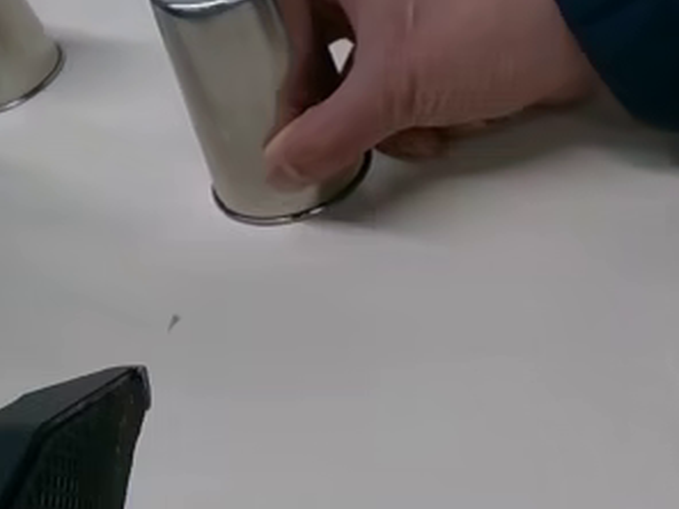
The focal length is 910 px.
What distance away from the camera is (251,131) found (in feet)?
0.958

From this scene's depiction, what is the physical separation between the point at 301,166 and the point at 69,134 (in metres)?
0.138

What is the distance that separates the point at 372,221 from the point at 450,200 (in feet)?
0.087

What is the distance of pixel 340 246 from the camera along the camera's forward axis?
296 mm

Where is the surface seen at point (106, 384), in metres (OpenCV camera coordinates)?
(-0.024, 0.013, 0.093)

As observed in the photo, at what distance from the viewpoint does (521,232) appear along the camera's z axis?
28.2 centimetres

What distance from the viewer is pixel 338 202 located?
1.020ft

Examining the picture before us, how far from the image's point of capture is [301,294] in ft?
0.934

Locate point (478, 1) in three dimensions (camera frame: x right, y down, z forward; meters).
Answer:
(0.041, -0.075, 0.272)

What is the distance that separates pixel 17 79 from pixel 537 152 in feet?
0.762

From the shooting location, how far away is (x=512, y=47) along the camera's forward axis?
27.2 centimetres

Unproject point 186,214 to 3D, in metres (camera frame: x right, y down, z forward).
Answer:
(-0.054, -0.014, 0.324)

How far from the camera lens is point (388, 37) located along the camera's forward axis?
273 millimetres

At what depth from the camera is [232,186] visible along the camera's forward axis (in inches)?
12.14

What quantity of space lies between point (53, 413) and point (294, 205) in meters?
0.229

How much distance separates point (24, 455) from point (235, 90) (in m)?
0.221

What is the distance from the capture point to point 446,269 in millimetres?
279
